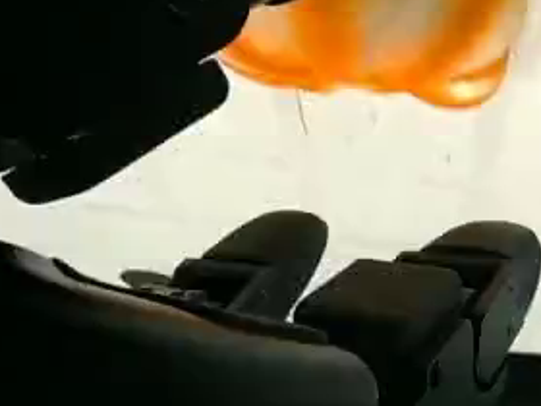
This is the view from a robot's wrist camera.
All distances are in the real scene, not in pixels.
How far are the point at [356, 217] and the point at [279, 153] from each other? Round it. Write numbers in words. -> seven centimetres
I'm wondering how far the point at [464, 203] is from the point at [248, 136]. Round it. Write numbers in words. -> twelve centimetres
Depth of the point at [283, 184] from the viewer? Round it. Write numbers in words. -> forty centimetres
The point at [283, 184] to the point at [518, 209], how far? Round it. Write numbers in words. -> twelve centimetres
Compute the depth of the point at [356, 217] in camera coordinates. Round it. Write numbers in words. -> forty-two centimetres
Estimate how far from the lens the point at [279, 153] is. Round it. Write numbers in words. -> thirty-eight centimetres
